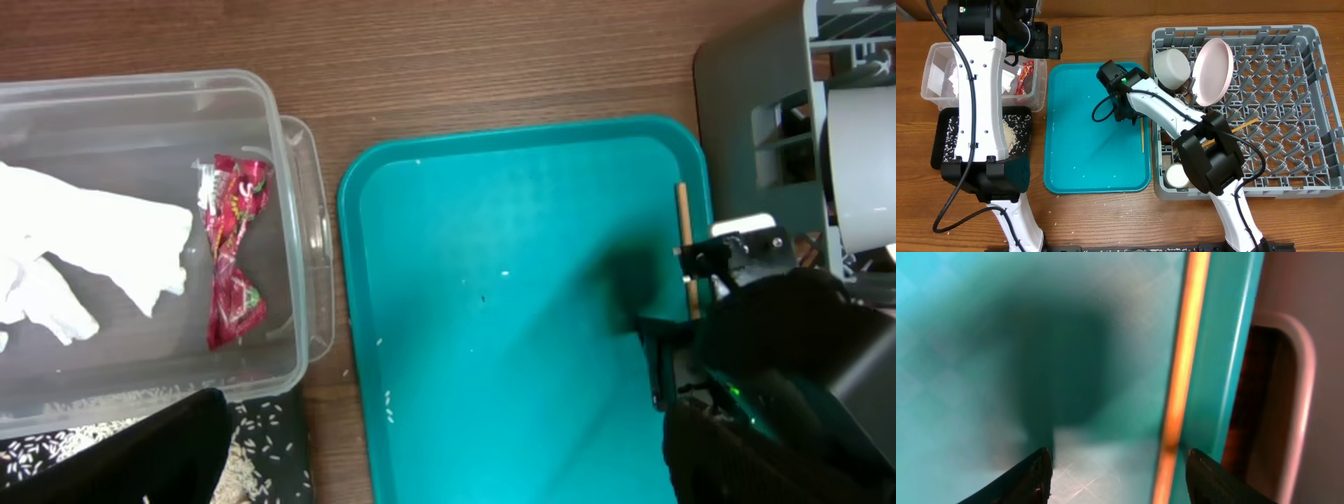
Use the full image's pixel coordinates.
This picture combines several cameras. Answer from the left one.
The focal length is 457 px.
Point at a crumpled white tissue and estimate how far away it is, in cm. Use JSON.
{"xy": [85, 259], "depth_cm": 30.7}
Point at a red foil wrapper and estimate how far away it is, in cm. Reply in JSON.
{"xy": [236, 299], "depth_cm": 32.3}
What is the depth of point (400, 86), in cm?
36.4
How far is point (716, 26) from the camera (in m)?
0.40
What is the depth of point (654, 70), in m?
0.39
